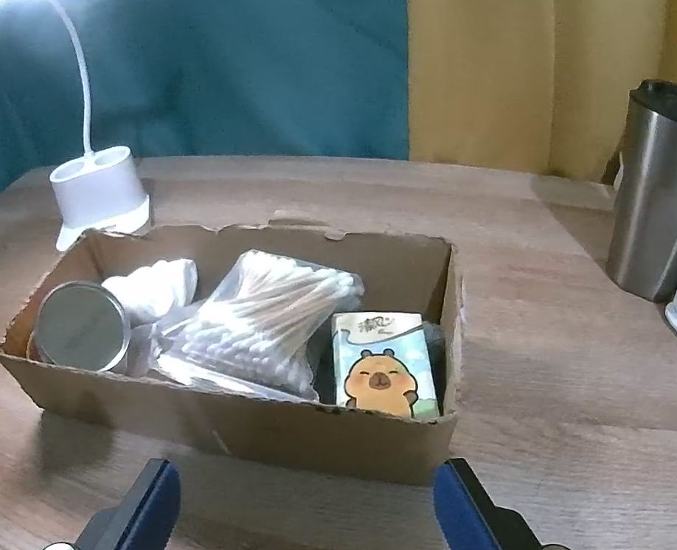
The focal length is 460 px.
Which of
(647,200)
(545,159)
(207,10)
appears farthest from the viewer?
(545,159)

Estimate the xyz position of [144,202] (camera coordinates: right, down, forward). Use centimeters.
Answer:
(-20.1, -8.2, 44.4)

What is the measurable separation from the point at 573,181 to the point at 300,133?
12.94 inches

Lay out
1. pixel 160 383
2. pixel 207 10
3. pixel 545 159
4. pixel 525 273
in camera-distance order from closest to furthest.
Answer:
pixel 160 383, pixel 525 273, pixel 207 10, pixel 545 159

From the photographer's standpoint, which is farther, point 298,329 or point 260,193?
point 260,193

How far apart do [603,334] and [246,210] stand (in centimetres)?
33.7

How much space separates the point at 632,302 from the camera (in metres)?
0.31

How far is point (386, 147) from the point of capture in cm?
52.5

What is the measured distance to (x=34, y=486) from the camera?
0.20 meters

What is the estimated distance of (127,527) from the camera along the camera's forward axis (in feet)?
0.23

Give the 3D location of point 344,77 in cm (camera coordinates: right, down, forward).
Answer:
(0.9, -22.1, 47.3)

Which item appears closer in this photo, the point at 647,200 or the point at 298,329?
the point at 298,329

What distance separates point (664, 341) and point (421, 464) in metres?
0.23

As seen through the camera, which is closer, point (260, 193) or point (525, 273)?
point (525, 273)

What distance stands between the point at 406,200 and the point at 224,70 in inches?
10.36

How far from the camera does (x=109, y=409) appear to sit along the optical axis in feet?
0.71

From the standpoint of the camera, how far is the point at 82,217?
0.41 meters

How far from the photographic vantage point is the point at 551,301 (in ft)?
1.03

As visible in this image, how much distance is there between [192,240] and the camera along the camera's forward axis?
0.28 m

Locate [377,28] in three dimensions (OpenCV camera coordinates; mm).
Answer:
(43, -262, 428)

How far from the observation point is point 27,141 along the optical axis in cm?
58.5

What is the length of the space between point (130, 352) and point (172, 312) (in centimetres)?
3.7

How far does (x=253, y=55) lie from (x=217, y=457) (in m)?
0.43
